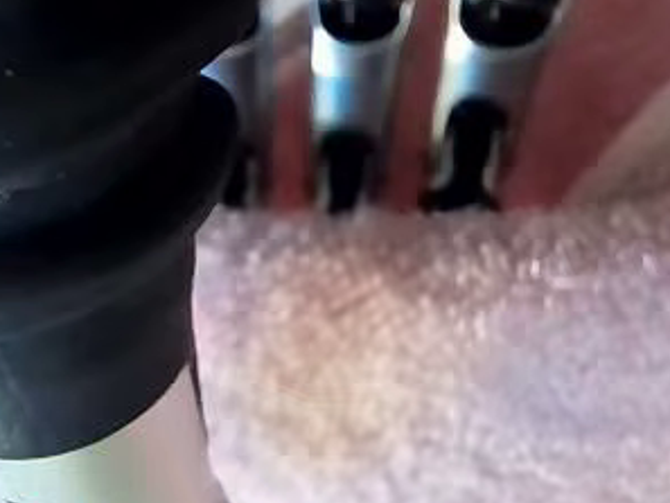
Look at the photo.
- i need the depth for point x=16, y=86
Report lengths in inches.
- approximately 1.9 in
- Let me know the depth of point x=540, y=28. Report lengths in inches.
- approximately 4.4 in
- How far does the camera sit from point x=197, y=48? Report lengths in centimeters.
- approximately 5.5 cm
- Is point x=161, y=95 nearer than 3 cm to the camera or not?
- no
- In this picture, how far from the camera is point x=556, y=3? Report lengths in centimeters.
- approximately 10.8 cm
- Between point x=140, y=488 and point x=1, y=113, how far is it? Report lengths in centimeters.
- approximately 5.8 cm
